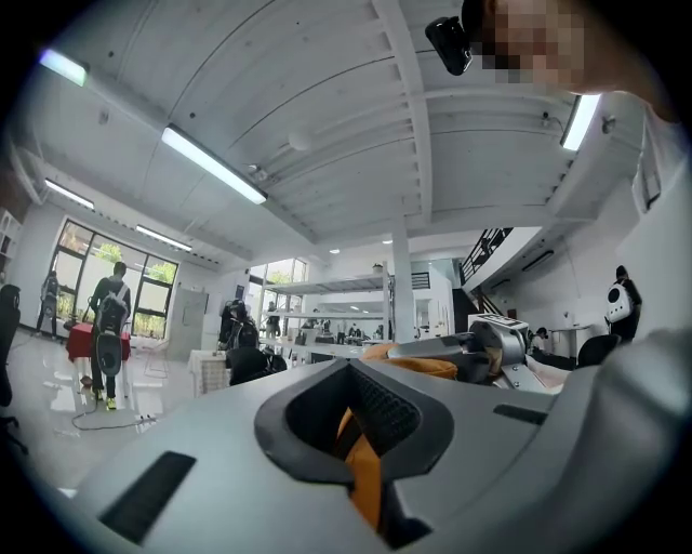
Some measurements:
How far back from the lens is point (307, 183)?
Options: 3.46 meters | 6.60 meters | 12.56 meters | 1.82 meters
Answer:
1.82 meters
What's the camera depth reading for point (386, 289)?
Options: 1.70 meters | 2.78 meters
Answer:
1.70 meters
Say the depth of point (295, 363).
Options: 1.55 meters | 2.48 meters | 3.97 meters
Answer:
2.48 meters
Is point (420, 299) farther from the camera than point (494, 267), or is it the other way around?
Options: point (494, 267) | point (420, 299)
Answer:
point (420, 299)
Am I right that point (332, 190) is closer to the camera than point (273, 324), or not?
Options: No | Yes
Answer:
Yes
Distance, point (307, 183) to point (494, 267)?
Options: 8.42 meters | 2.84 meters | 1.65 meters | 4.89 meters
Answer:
4.89 meters
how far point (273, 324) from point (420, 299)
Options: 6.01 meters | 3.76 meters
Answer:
6.01 meters
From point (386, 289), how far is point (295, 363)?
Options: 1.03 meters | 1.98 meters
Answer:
1.98 meters
